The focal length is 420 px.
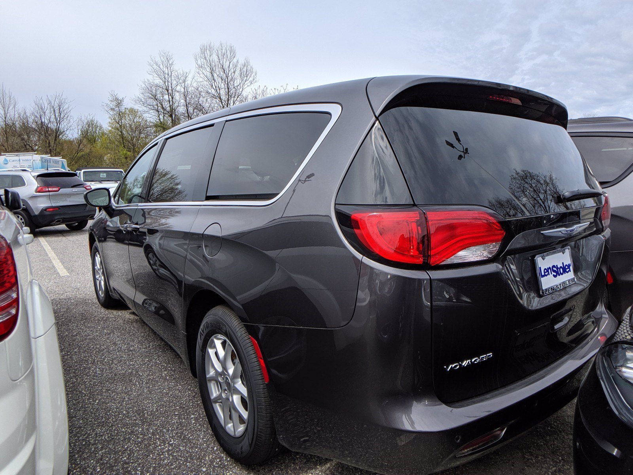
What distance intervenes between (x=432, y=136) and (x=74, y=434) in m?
2.37

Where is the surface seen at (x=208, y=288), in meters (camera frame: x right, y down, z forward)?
(-0.52, 0.25, 2.02)

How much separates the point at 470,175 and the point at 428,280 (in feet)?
1.43

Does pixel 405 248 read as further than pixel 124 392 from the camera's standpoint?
No

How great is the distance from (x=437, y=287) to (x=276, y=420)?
880 millimetres

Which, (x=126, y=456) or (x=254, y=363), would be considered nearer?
(x=254, y=363)

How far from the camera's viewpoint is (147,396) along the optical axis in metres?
2.66

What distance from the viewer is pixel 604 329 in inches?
78.4

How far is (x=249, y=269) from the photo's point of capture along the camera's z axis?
1.75 meters

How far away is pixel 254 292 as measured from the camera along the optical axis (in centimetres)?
173

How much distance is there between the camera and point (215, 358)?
6.86 ft

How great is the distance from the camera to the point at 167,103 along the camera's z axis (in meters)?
35.6

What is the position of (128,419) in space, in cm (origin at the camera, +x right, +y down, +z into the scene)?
(-108, 104, 241)

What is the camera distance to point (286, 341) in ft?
5.27

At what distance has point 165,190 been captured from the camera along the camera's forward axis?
282 centimetres

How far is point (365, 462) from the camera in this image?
4.78 ft

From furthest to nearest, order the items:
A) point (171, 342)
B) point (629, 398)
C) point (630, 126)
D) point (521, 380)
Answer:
point (630, 126), point (171, 342), point (521, 380), point (629, 398)

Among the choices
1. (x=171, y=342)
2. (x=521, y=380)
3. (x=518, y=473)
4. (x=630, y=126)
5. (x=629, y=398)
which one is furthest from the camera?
(x=630, y=126)

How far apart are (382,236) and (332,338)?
394 millimetres

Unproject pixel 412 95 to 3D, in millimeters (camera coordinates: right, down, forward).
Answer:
(346, -515, 1523)

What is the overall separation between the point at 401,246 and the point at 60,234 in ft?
39.6

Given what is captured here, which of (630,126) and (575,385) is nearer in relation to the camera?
(575,385)

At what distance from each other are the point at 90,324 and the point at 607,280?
4.31 m
